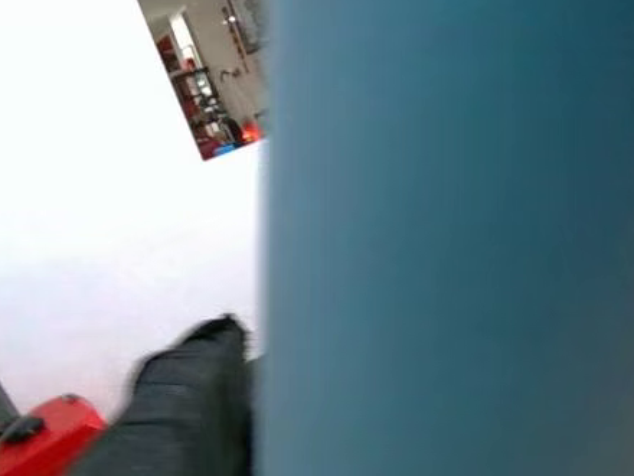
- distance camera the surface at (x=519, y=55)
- 0.036 m
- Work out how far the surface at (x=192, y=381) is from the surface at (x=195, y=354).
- 0.007 m
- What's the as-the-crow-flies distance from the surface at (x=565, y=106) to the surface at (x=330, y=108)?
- 0.015 m
